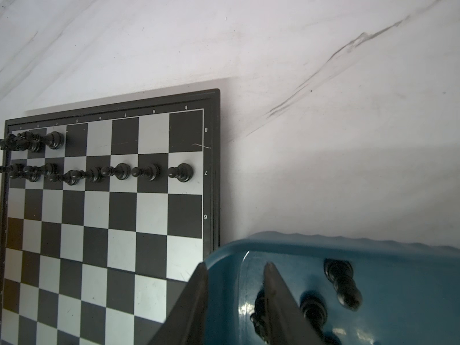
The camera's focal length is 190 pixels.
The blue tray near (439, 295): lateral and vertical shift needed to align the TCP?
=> right 13.9 cm / down 4.5 cm
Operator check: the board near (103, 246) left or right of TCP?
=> left
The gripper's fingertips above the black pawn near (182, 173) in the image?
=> no
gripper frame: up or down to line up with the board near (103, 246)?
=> down
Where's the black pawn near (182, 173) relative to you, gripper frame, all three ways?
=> left 4.1 cm / up 0.7 cm / forward 8.1 cm
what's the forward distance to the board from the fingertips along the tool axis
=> 8.2 cm
